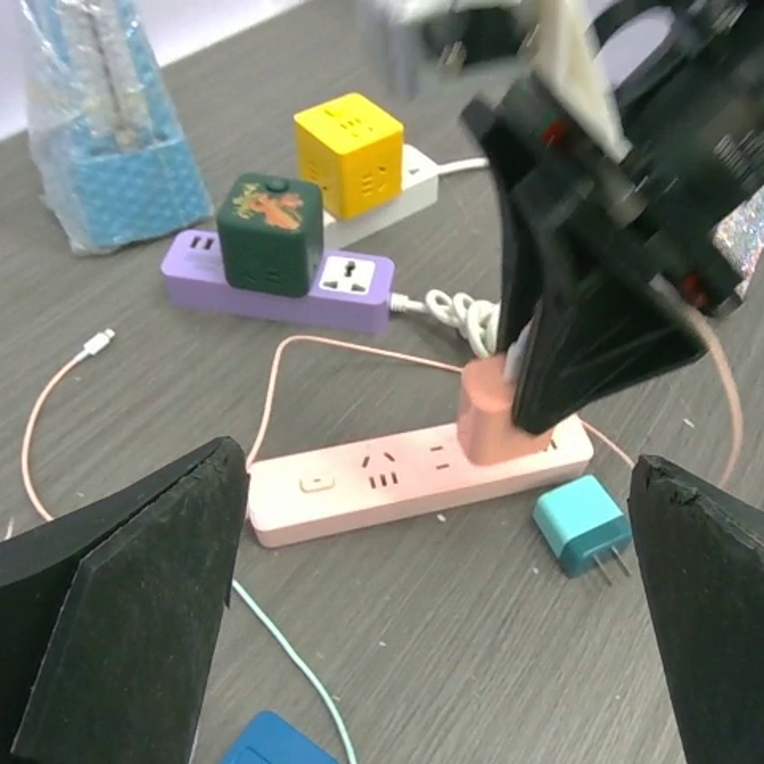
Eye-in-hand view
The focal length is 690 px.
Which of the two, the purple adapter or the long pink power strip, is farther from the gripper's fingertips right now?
The purple adapter.

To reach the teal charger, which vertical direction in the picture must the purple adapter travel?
Down.

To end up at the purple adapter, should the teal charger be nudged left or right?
Left.

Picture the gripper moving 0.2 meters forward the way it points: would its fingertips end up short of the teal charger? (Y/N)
N.

